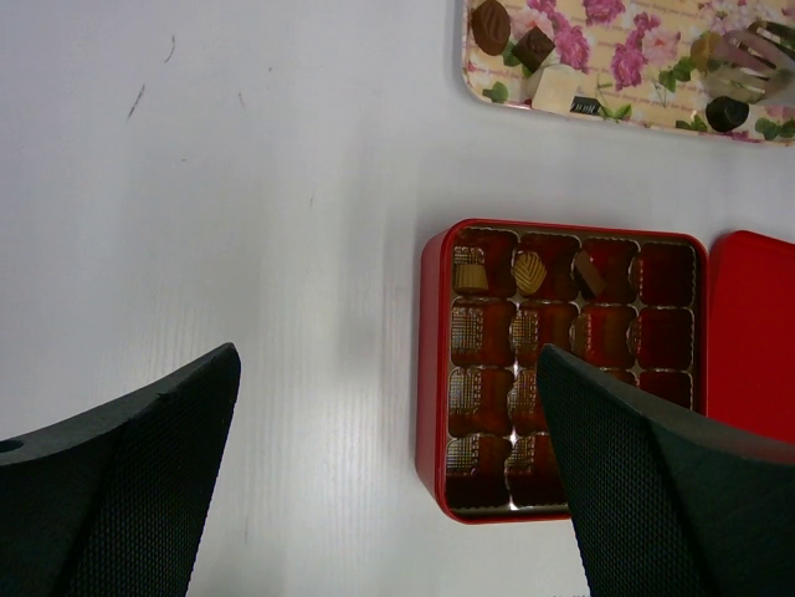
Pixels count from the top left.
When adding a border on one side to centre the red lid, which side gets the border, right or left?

Right.

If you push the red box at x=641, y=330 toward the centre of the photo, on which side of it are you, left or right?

Right.

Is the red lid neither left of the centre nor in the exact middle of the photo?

Yes.

